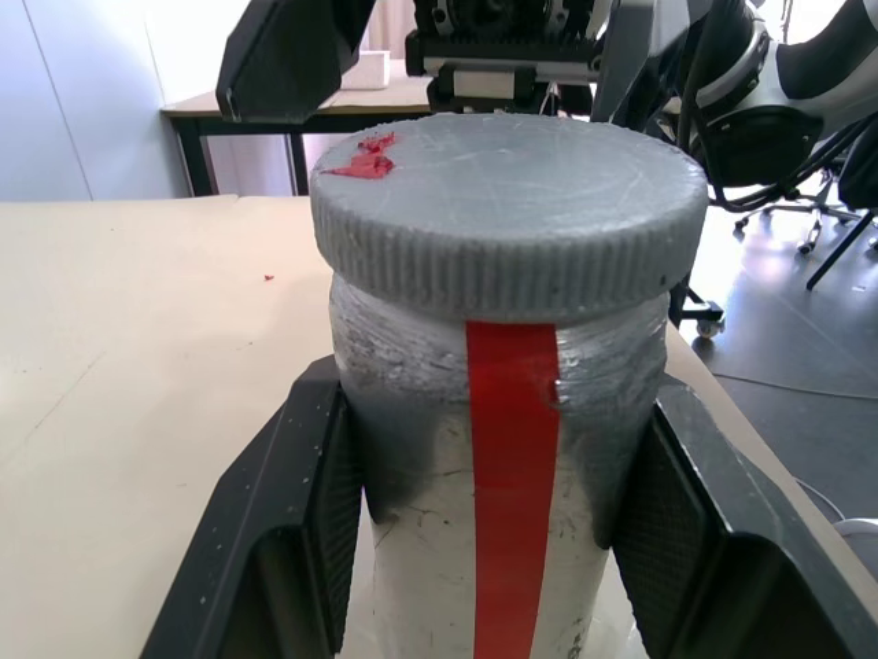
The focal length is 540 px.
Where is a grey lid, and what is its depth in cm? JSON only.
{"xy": [523, 218], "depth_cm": 5.7}
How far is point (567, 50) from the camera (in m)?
0.162
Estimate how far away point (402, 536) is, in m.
0.077
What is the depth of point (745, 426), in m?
0.254
